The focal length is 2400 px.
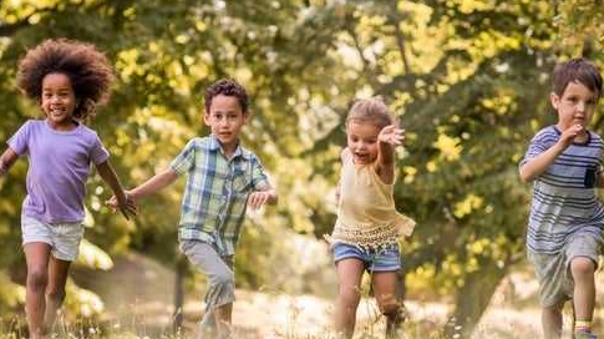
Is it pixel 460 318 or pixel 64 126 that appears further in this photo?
pixel 460 318

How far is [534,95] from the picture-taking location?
32.3 m

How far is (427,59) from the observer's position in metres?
42.6

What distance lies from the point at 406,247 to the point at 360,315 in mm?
15079

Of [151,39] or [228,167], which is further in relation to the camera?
[151,39]

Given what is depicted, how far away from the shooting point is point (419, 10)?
118ft

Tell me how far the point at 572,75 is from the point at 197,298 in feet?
176

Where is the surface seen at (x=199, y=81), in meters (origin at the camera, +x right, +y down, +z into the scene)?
(-1.41, -1.21, 33.10)

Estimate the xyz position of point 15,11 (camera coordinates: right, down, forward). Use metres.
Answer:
(-4.51, -2.48, 37.75)

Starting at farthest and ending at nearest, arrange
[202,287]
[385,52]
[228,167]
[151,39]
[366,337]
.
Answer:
[202,287] → [385,52] → [151,39] → [228,167] → [366,337]

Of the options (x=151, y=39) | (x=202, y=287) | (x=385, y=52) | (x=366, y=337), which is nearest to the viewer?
(x=366, y=337)

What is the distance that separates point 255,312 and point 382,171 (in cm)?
4334

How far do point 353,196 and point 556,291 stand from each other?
141 cm

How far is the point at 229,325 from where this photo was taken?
14104 mm

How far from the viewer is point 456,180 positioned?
103ft

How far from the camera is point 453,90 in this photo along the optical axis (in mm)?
32642

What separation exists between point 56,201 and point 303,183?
30.5m

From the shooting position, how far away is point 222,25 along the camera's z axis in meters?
31.4

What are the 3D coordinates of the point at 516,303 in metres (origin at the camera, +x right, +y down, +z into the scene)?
(2.02, 1.26, 22.66)

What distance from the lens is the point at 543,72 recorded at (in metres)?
33.0

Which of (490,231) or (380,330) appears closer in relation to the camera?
(380,330)

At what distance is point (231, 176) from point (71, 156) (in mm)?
1041

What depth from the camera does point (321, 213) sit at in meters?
50.2
